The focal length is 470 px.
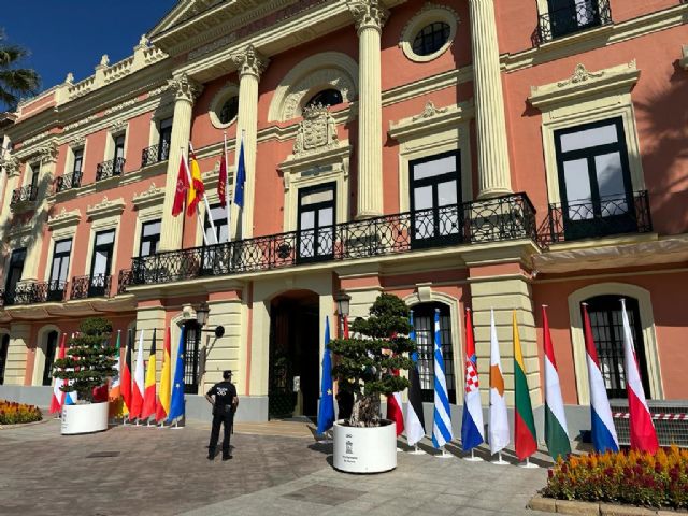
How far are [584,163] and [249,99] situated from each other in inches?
431

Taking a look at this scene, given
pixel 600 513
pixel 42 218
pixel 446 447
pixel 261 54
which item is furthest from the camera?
pixel 42 218

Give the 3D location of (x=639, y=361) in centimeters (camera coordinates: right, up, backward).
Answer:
(639, -225, -1012)

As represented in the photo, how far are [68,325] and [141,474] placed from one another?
1512cm

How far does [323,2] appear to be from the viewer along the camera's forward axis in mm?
15320

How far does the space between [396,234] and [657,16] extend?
26.5 feet

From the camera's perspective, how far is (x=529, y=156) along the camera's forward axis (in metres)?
12.0

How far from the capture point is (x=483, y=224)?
10914 millimetres

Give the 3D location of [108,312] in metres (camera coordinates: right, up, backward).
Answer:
(-9.38, -2.16, -18.56)

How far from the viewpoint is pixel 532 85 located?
12.3 m

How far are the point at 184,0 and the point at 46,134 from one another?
11125 millimetres

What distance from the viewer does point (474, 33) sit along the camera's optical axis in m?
12.5

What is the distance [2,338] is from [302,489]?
22.9m

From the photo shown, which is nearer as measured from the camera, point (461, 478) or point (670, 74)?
point (461, 478)

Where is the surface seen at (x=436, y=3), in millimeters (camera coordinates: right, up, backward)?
(2819, 7709, -14164)

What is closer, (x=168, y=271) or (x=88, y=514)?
(x=88, y=514)

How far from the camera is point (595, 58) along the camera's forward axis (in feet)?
38.3

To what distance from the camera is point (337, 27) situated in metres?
15.6

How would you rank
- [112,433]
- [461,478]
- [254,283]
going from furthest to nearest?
[254,283] > [112,433] > [461,478]

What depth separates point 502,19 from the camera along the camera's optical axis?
43.3 ft

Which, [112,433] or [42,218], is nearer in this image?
[112,433]

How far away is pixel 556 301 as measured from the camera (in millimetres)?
10945

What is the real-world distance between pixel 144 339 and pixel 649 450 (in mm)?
14381
